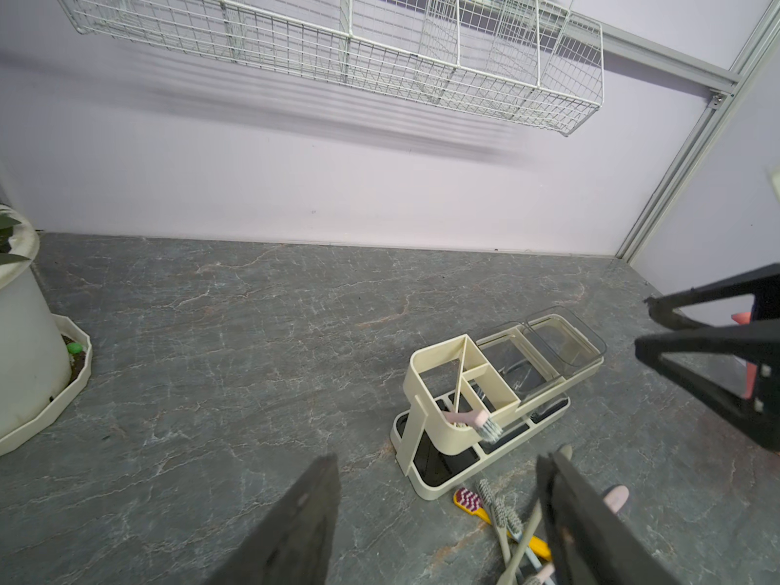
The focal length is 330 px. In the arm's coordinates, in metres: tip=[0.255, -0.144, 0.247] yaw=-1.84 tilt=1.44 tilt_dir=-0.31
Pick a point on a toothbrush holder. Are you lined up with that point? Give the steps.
Toothbrush holder: pixel (424, 404)
Going straight down, the gripper lands: below the image
Offset right in the image ~ 0.026 m
Offset up in the image ~ 0.123 m
Image right, in the arm's axes = (cos(yaw), sin(yaw)) = (cos(-1.84), sin(-1.84)) = (-0.266, -0.964)
Image up, in the arm's axes = (-sin(yaw), cos(yaw)) = (0.964, -0.266)
Move = offset right * image right + offset up * image up = 0.026 * (-0.266, -0.964) + 0.123 * (0.964, -0.266) = (0.112, -0.058) m
Goal = tip + move = (0.255, -0.144) + (0.112, -0.058) = (0.367, -0.202) m
Distance to move = sqrt(0.112**2 + (-0.058)**2) = 0.126 m
Lined up (within 0.02 m)? 0.126 >= 0.02, so no
